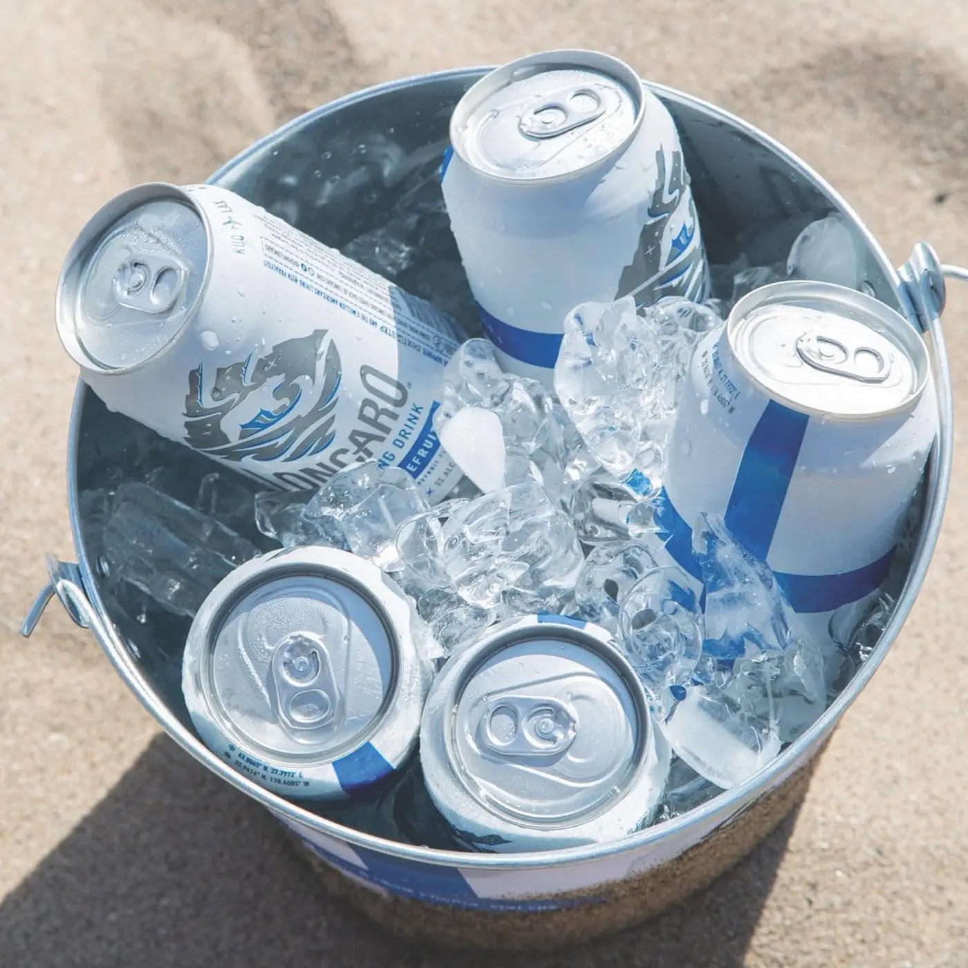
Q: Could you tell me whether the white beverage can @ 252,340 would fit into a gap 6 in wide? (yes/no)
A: Yes
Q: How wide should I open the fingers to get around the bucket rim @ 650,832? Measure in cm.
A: About 21.6 cm
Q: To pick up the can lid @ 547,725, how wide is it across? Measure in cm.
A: About 5.3 cm
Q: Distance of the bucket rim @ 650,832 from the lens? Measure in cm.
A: About 41.3 cm
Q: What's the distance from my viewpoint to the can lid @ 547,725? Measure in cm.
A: About 43.8 cm
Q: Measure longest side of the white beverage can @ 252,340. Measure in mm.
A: About 125 mm
